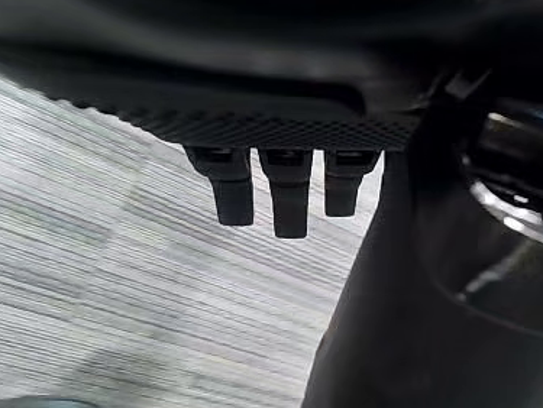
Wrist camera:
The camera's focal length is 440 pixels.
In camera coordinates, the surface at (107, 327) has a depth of 55.3 centimeters.
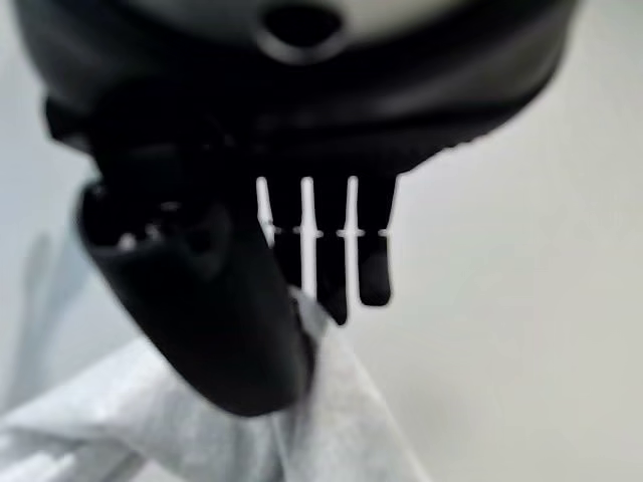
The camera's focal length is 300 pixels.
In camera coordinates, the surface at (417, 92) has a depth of 5.0 centimeters.
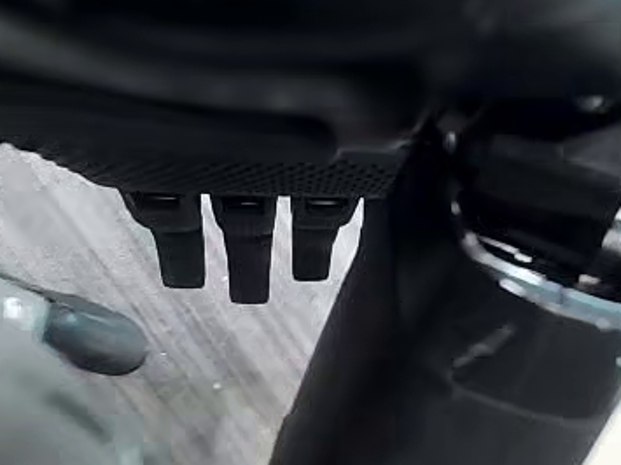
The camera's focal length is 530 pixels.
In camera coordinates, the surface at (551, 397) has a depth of 6.2 centimeters.
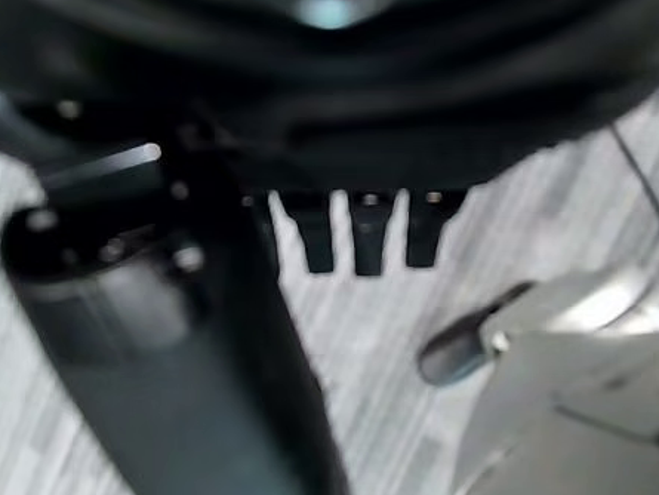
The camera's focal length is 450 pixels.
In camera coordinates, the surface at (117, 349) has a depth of 5.5 centimeters.
